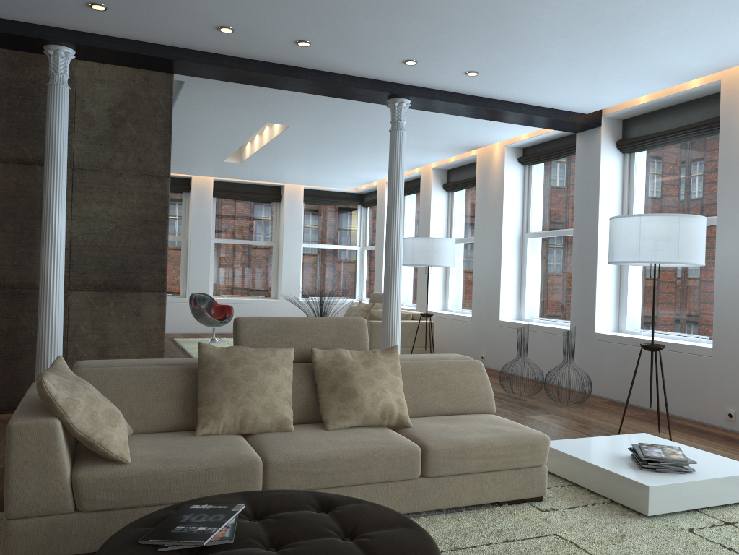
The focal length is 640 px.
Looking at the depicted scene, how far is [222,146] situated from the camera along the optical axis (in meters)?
9.18

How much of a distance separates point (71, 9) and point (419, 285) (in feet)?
23.5

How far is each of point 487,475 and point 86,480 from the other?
189 cm

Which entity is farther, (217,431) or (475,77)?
(475,77)

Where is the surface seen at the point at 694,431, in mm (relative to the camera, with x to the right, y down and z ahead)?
(2704, 1275, 5323)

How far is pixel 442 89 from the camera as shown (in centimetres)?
611

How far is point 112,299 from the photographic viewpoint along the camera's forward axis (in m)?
5.42

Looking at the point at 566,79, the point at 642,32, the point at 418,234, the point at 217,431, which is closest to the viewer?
the point at 217,431

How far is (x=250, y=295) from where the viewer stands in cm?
1303

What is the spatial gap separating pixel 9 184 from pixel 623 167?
5.99m

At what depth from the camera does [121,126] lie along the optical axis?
5.43m

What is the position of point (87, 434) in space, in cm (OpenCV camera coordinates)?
(-114, 63, 258)

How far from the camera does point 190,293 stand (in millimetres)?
12244

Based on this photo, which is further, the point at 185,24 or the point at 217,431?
the point at 185,24

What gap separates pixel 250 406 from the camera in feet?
10.4

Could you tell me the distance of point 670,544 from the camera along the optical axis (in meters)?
2.91

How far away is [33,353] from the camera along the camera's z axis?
5191 mm

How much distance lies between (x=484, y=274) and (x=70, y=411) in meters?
6.95

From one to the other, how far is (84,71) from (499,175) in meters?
5.30

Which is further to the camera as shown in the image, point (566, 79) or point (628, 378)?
point (628, 378)

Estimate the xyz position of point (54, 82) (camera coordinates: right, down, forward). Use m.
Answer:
(-2.44, -1.51, 4.96)

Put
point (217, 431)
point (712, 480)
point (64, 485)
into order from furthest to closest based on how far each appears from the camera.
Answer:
point (712, 480) → point (217, 431) → point (64, 485)

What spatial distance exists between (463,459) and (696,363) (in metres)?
3.49
